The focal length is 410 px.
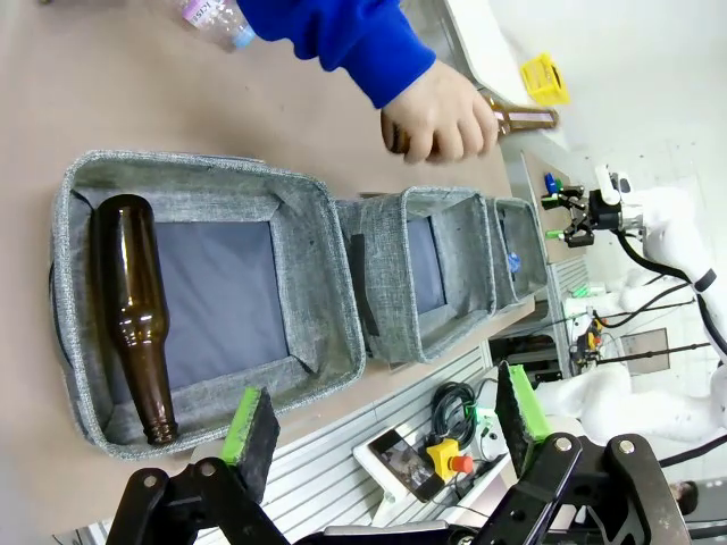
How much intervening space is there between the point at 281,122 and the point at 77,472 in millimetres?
460

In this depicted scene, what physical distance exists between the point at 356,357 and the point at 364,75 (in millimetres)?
280

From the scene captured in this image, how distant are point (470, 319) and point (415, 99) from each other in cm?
41.9

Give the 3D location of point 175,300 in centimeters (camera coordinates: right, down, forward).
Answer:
(-17.6, 2.0, 35.7)

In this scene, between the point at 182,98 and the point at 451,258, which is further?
the point at 451,258

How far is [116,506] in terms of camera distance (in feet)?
0.896

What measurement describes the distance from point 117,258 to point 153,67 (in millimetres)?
241

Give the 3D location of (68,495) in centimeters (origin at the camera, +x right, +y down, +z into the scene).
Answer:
(-24.5, 18.0, 24.4)

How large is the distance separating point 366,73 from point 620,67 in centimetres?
282.0

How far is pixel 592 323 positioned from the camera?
2039mm

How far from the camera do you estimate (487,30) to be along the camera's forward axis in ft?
4.680

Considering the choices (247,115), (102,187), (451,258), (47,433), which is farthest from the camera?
(451,258)

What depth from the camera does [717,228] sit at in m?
2.249

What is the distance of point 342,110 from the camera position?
60.4 centimetres

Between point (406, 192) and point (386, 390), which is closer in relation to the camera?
point (406, 192)

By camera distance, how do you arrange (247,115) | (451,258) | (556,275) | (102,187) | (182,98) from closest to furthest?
1. (102,187)
2. (182,98)
3. (247,115)
4. (451,258)
5. (556,275)

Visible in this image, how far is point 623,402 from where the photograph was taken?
2.485 feet

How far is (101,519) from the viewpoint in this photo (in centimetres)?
26.0

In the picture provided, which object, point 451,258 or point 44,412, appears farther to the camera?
point 451,258

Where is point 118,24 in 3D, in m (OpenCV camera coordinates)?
(-0.271, -0.281, 0.334)

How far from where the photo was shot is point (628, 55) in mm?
1979

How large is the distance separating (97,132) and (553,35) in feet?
8.107

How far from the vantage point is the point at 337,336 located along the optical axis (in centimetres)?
45.7
